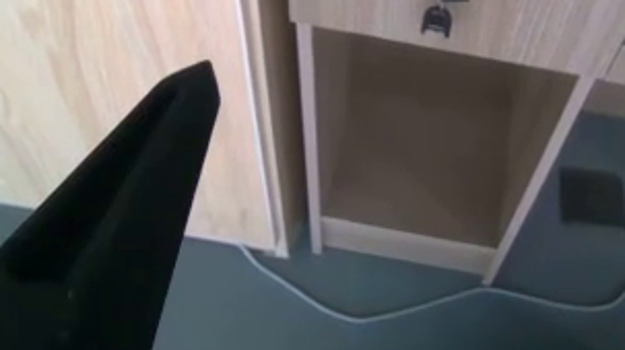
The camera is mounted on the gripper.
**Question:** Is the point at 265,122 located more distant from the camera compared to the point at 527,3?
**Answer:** Yes

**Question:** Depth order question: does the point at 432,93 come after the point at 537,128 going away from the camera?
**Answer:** Yes

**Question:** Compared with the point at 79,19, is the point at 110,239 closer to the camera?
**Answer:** Yes

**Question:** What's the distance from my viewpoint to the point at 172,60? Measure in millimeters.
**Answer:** 691 millimeters

